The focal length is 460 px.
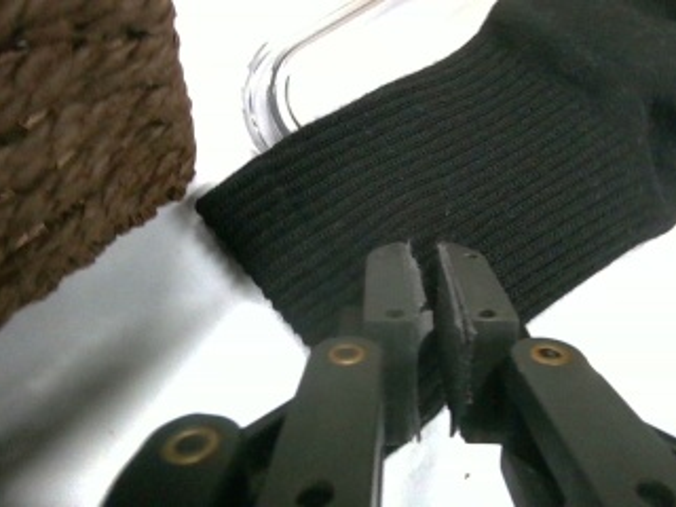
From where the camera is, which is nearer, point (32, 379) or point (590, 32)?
point (32, 379)

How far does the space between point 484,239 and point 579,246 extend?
0.026m

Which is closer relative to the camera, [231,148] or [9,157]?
[9,157]

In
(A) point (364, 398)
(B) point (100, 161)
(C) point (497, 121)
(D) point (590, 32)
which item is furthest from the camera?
(D) point (590, 32)

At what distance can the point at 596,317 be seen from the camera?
125mm

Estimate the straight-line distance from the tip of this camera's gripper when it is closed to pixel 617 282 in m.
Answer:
0.067

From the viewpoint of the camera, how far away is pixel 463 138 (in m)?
0.110

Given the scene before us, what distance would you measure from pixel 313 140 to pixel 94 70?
46 mm

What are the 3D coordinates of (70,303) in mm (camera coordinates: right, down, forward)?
(-56, 11, 102)

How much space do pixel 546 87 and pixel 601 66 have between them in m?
0.022

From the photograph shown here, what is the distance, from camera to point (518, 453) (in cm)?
6.5

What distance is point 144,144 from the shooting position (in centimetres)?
8.9

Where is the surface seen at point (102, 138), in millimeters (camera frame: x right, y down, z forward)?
(-39, -19, 79)

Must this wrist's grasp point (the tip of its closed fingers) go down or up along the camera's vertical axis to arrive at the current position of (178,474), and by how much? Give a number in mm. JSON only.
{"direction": "down", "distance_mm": 16}

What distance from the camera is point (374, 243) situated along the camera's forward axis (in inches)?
3.85

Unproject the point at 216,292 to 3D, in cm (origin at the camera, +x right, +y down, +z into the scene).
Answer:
(-2.8, 0.9, 10.8)

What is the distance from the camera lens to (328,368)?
0.210 ft

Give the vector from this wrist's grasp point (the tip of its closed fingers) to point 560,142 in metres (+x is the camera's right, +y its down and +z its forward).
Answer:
(0.039, -0.037, 0.003)

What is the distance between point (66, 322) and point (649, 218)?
0.142 meters

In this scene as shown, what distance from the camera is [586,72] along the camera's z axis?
0.419ft

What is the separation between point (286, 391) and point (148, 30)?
0.244 feet

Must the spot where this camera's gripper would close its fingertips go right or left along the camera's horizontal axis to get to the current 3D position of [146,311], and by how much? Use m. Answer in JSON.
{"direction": "left", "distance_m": 0.061}

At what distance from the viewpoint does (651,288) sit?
0.436 ft

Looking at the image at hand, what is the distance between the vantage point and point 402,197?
10.1 cm

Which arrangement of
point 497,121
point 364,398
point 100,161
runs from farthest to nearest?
point 497,121
point 100,161
point 364,398

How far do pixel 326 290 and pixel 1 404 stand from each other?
0.066 metres

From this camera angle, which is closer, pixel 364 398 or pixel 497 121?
pixel 364 398
